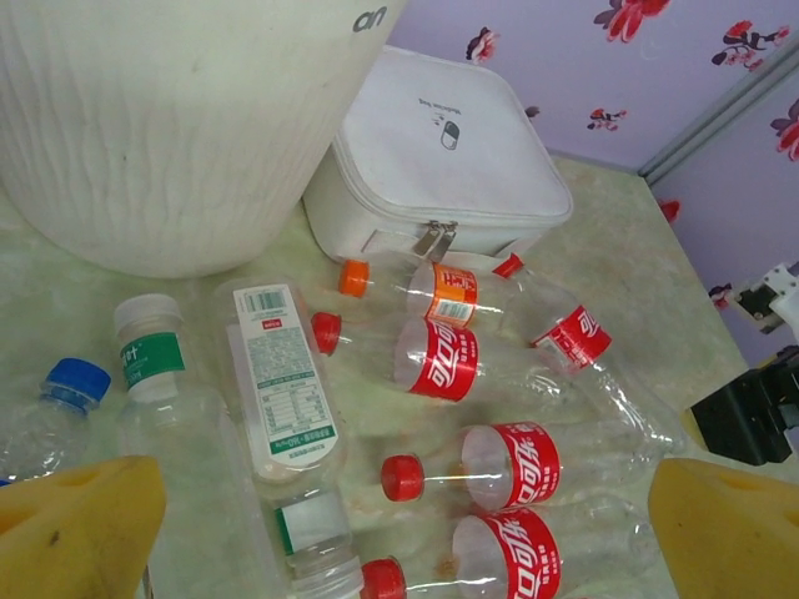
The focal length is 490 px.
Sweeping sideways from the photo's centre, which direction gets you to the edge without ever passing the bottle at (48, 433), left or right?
right
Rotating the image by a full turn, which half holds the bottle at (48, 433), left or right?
left
